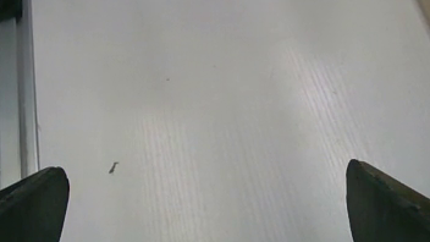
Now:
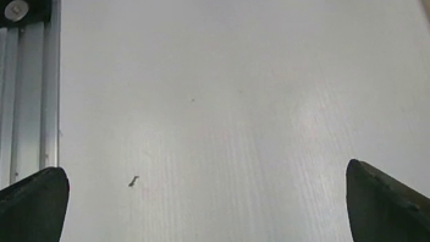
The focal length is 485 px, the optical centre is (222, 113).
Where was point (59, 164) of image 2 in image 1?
[39, 158]
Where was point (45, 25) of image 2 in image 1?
[17, 20]
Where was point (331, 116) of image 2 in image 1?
[308, 81]
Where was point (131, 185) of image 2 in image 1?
[111, 171]
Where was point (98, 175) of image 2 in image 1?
[78, 165]
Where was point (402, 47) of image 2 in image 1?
[377, 2]
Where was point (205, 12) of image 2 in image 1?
out of view
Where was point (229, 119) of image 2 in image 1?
[204, 95]
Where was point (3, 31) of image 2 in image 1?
out of view
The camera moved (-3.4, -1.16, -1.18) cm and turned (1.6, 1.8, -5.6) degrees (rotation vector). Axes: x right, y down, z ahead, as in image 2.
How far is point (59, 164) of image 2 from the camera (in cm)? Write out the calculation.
Same point in image 1: (39, 158)
Lens distortion: small
With the camera's turn undone = (39, 158) rotated by (-1.6, -1.8, 5.6) degrees = (17, 153)
Shift in x = 17 − 59 = -42 px
Pixels from centre = 17 − 222 = -205 px
Depth = (focal length × move right − pixels from centre × move ahead) / shift = (485 × (-3.4) − (-205) × (-1.18)) / (-42) = (-1649 − 241.9) / (-42) = -1890.9 / (-42) = 45.0 cm
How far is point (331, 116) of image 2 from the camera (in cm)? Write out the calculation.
Same point in image 1: (308, 81)
Lens distortion: small
With the camera's turn undone = (308, 81) rotated by (-1.6, -1.8, 5.6) degrees = (294, 102)
Shift in x = 294 − 331 = -37 px
Pixels from centre = 294 − 222 = 72 px
Depth = (focal length × move right − pixels from centre × move ahead) / shift = (485 × (-3.4) − 72 × (-1.18)) / (-37) = (-1649 − (-84.96)) / (-37) = -1564.04 / (-37) = 42.3 cm
